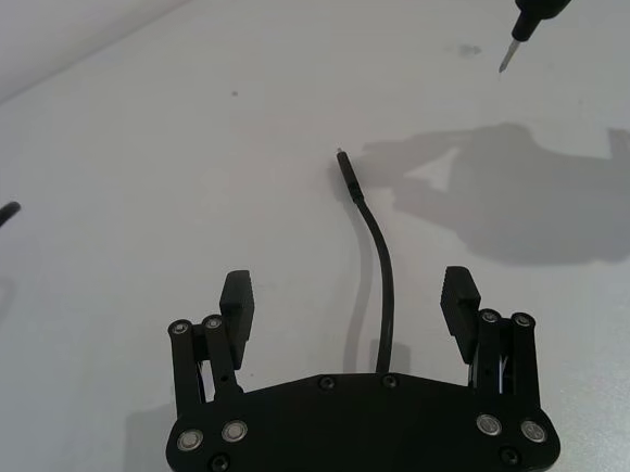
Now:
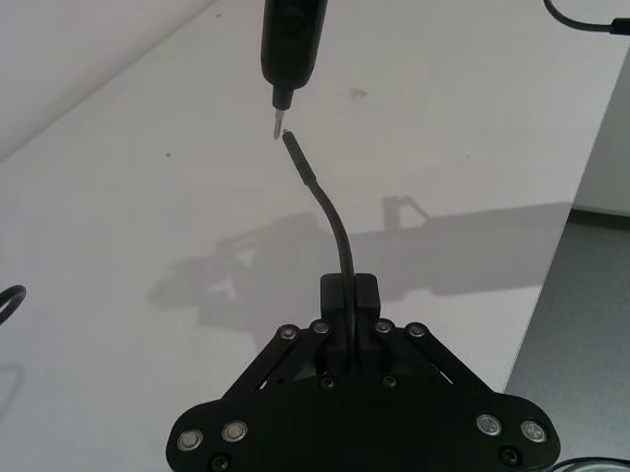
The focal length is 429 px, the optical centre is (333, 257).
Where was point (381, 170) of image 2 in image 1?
[504, 139]
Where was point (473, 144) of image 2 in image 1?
[622, 120]
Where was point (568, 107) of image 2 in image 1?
out of view
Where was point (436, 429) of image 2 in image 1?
on the gripper
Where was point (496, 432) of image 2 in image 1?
on the gripper
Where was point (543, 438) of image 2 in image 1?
on the gripper
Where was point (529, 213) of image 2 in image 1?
out of view
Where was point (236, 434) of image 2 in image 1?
on the gripper
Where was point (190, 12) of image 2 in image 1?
out of view
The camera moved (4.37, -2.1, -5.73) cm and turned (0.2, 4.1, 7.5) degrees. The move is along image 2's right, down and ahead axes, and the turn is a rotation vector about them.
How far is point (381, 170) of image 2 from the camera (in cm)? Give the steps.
Match in image 1: (504, 139)
Lens distortion: small
Without the rotation = (504, 139) rotated by (-0.2, -4.1, -7.5) degrees = (453, 125)
Parallax in x = 453 − 381 = 72 px
Pixels from centre = 453 − 333 = 120 px
Depth = (focal length × move right − pixels from centre × move ahead) ÷ parallax = (429 × 4.37 − 120 × (-5.73)) ÷ 72 = (1874.73 − (-687.6)) ÷ 72 = 2562.33 ÷ 72 = 35.6 cm
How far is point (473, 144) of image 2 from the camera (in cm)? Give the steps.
Match in image 1: (622, 120)
Lens distortion: small
Without the rotation = (622, 120) rotated by (-0.2, -4.1, -7.5) degrees = (560, 94)
Parallax in x = 560 − 473 = 87 px
Pixels from centre = 560 − 333 = 227 px
Depth = (focal length × move right − pixels from centre × move ahead) ÷ parallax = (429 × 4.37 − 227 × (-5.73)) ÷ 87 = (1874.73 − (-1300.71)) ÷ 87 = 3175.44 ÷ 87 = 36.5 cm
